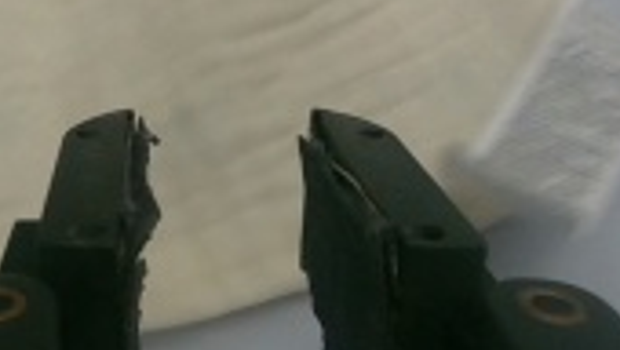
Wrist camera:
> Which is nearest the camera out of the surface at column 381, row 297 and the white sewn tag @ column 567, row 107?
surface at column 381, row 297
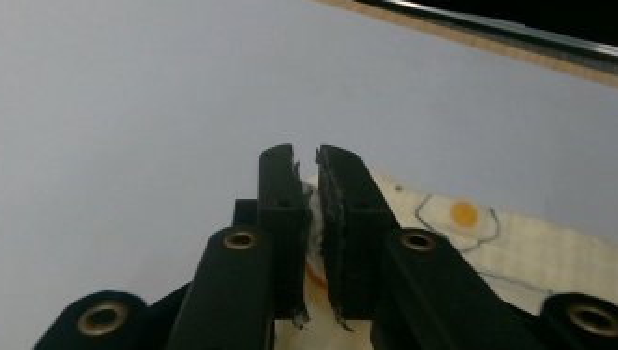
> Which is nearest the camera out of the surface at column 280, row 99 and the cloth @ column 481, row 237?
cloth @ column 481, row 237
